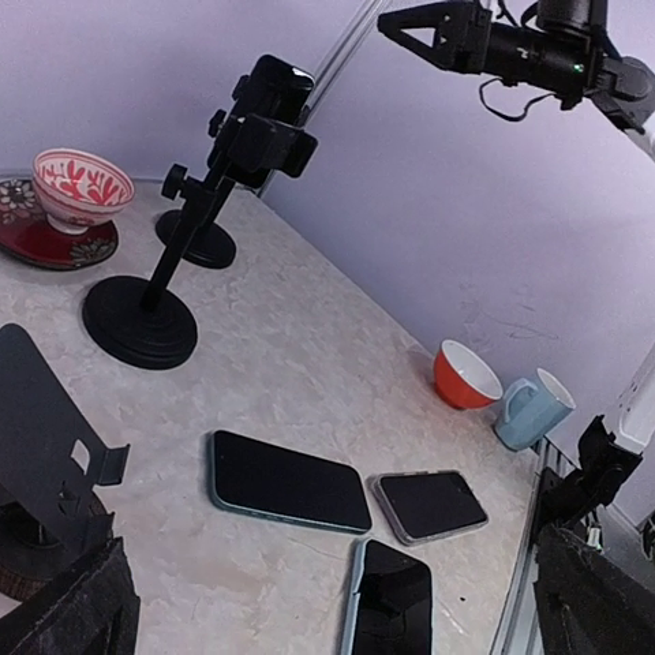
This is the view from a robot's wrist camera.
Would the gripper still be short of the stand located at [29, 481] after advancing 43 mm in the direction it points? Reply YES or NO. YES
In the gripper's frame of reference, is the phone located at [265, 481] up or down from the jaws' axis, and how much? 0.177 m down
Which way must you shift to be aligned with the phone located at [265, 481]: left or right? left
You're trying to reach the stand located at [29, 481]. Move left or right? left
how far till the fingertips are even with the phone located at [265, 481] 0.209 m
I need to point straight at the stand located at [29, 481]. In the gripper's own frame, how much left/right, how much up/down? 0.125 m left / 0.043 m down
